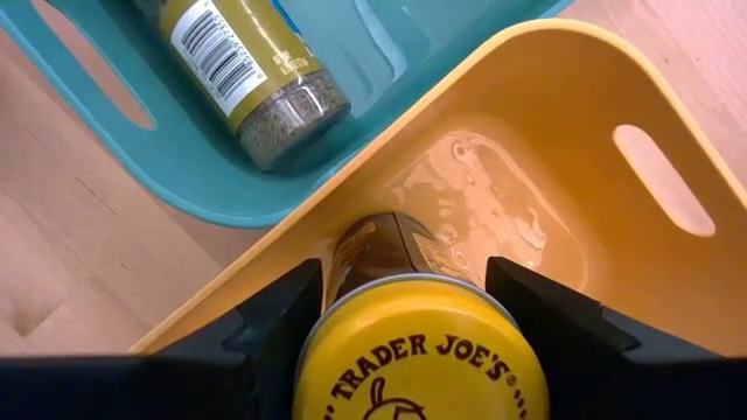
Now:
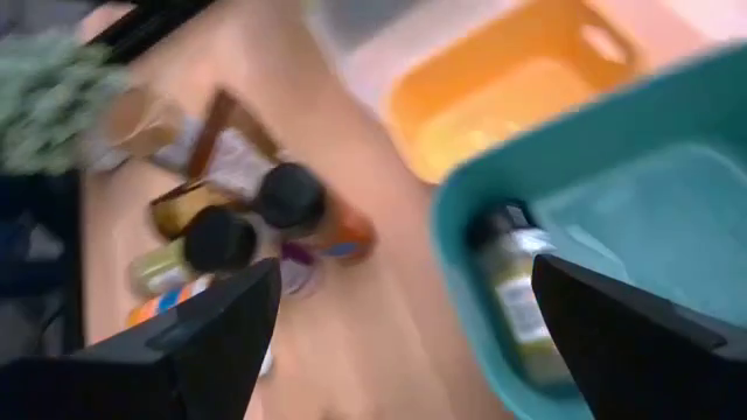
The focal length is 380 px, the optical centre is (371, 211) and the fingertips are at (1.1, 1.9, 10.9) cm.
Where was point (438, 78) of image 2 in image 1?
out of view
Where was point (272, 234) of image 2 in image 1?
out of view
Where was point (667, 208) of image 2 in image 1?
out of view
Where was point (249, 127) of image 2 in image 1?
out of view
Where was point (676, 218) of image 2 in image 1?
out of view
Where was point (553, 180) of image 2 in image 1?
out of view
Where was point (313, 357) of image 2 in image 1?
out of view
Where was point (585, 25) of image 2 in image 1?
out of view
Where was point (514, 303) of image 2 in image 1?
[195, 51]
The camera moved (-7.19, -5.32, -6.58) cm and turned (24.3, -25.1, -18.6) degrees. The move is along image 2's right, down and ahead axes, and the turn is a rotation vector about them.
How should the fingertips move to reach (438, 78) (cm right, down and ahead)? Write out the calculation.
Same point in image 1: out of view, so can't triangulate
Estimated depth: about 29.5 cm
Right of the camera = (x - centre x) * depth / focal length = (438 - 371) * 29.5 / 380 = 5.2 cm
Down from the camera = (y - centre y) * depth / focal length = (78 - 211) * 29.5 / 380 = -10.3 cm
From the fingertips = (right, down, depth) - fingertips = (5.2, -10.3, 29.5) - (1.1, 1.9, 10.9) = (4.1, -12.2, 18.6) cm
Between the fingers? no
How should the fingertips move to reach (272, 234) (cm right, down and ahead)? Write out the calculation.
Same point in image 1: out of view, so can't triangulate
Estimated depth: about 24.5 cm
Right of the camera = (x - centre x) * depth / focal length = (272 - 371) * 24.5 / 380 = -6.4 cm
Down from the camera = (y - centre y) * depth / focal length = (234 - 211) * 24.5 / 380 = 1.5 cm
From the fingertips = (right, down, depth) - fingertips = (-6.4, 1.5, 24.5) - (1.1, 1.9, 10.9) = (-7.5, -0.4, 13.6) cm
Between the fingers? no
